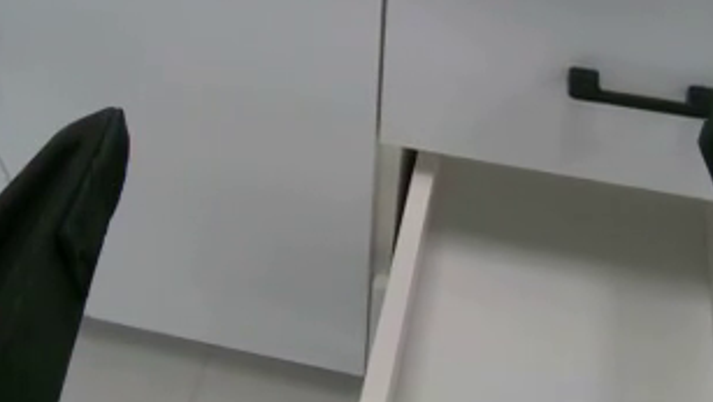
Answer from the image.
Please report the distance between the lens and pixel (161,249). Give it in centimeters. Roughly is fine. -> 84
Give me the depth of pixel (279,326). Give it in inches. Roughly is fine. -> 36
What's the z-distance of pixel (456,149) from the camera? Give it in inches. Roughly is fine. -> 24
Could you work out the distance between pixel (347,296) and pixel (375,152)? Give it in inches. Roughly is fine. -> 9
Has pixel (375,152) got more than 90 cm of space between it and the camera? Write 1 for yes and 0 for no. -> 0
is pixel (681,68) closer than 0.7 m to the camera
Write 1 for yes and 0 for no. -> 1
